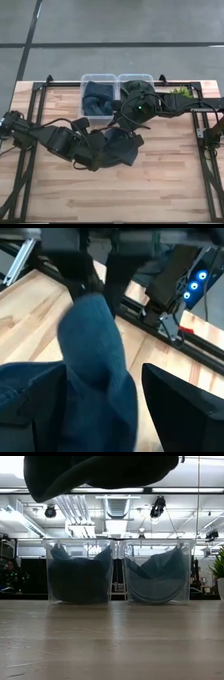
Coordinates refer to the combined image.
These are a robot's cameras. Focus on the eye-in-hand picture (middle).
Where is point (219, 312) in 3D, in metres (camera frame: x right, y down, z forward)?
(1.140, -0.301, 2.394)

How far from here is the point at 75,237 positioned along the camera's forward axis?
0.124 meters

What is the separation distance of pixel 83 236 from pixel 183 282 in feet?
1.262

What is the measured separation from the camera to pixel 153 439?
0.416m

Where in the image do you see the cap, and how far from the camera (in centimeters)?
(93, 353), 8.9 centimeters

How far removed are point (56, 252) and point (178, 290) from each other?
0.399m

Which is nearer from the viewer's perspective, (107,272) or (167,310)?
(107,272)

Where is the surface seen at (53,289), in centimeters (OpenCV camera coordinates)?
(-16.2, -14.0, 56.9)

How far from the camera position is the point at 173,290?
48.1 cm

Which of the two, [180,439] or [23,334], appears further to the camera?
[23,334]

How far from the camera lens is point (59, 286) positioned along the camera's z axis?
58.2cm

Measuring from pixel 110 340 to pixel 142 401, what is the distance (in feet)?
1.303

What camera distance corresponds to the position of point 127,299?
0.618 meters

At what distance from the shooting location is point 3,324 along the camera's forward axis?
17.70 inches

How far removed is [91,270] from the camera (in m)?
0.142

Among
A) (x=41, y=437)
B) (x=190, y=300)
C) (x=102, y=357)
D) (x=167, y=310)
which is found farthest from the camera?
(x=190, y=300)

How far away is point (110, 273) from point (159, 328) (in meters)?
0.459

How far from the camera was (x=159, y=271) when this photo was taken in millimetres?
480
